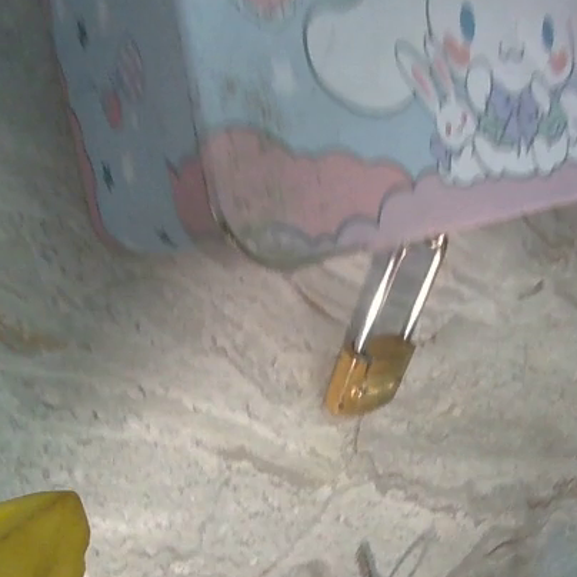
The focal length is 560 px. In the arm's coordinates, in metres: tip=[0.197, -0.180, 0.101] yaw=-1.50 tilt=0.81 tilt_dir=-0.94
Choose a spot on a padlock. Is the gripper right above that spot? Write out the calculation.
Padlock: pixel (373, 360)
Spot straight below the gripper: (149, 417)
Error right in the picture ≈ 0.067 m
Error up in the picture ≈ 0.012 m
Picture right, in the arm's axes = (cos(yaw), sin(yaw)) = (cos(-1.50), sin(-1.50)) = (0.071, -0.997)
Picture up, in the arm's axes = (-sin(yaw), cos(yaw)) = (0.997, 0.071)
Move = error right · picture right + error up · picture up = 0.067 · (0.071, -0.997) + 0.012 · (0.997, 0.071) = (0.017, -0.066) m
New position = tip + move = (0.197, -0.180) + (0.017, -0.066) = (0.214, -0.246) m
Distance to move = √(0.017² + (-0.066)²) = 0.068 m
Lined up (within 0.02 m)? 0.068 ≥ 0.02, so no
